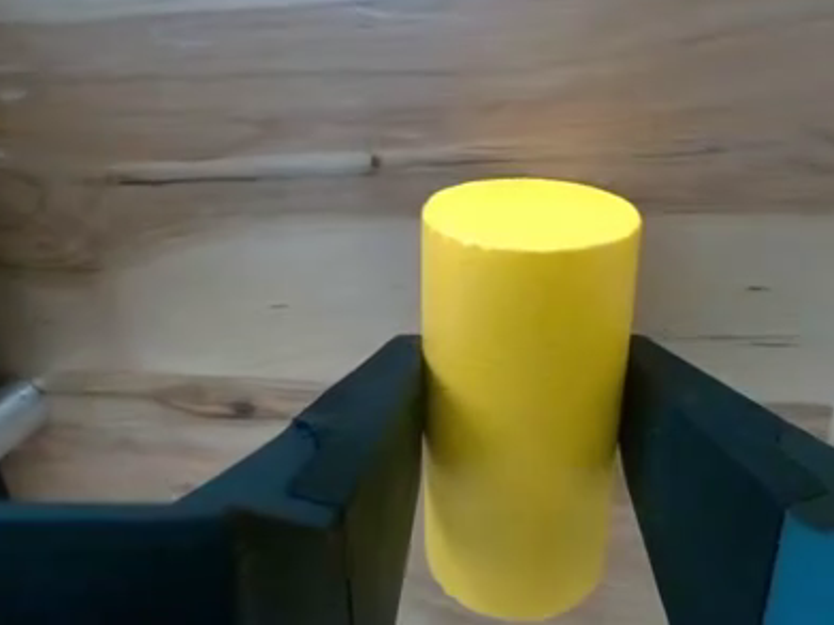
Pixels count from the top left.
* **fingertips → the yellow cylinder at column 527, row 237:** 3.2cm
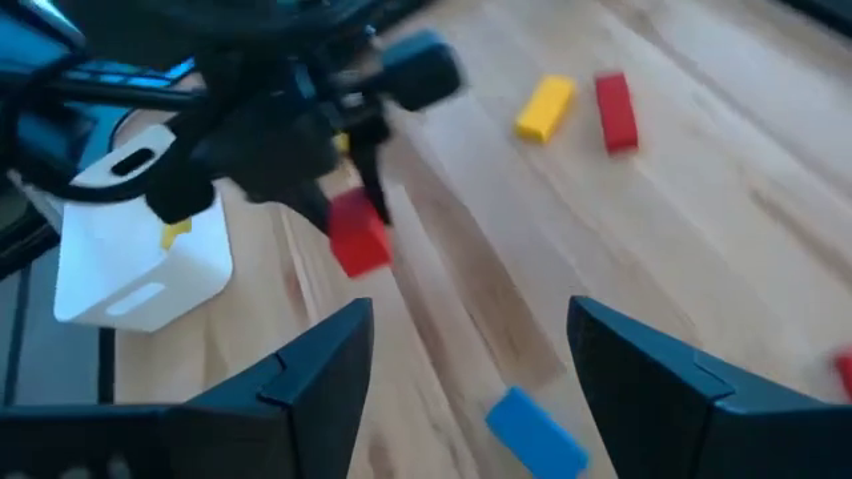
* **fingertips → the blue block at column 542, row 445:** 19.5cm
